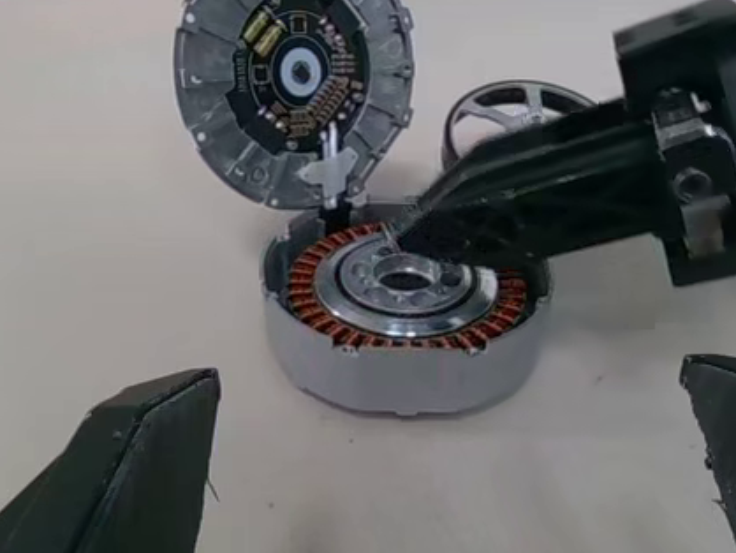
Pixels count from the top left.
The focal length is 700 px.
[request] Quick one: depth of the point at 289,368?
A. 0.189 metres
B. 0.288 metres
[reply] A
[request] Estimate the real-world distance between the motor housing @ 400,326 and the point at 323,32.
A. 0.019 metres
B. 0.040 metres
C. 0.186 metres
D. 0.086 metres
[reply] D
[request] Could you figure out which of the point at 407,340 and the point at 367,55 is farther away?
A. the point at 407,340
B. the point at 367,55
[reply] B
